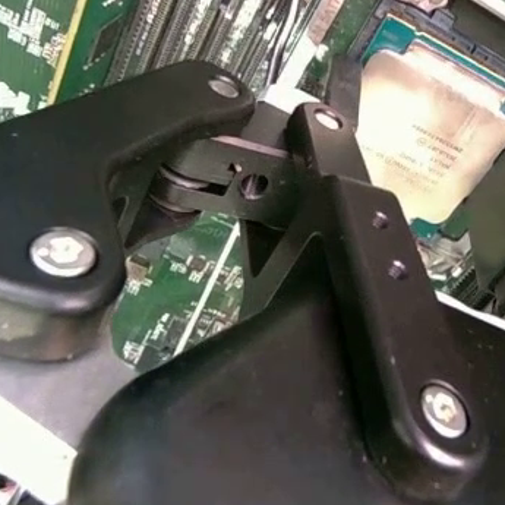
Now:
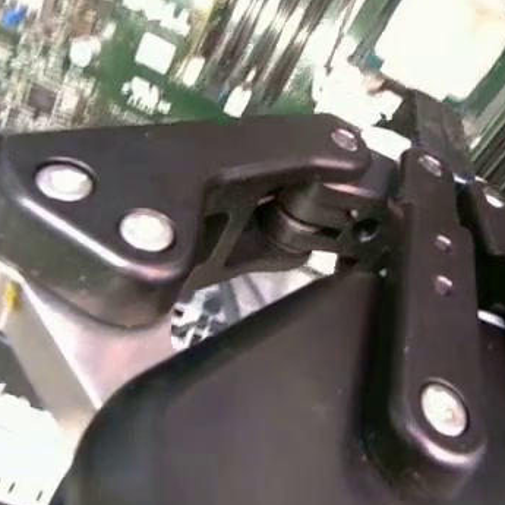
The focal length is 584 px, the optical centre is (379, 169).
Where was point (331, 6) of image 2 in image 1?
hidden
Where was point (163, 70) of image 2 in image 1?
hidden
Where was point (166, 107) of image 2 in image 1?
hidden
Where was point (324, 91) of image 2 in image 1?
hidden
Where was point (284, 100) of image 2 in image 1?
hidden
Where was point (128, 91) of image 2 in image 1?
out of view
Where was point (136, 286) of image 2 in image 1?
on the gripper
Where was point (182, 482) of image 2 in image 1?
on the gripper
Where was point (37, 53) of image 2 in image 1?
out of view
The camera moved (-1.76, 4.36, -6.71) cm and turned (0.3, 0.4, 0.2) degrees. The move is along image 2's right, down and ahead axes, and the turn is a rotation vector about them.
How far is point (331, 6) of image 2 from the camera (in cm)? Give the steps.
In image 1: hidden, so can't triangulate
Depth: about 22.0 cm
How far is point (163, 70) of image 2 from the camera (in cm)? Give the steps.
In image 1: hidden, so can't triangulate
Depth: about 23.8 cm
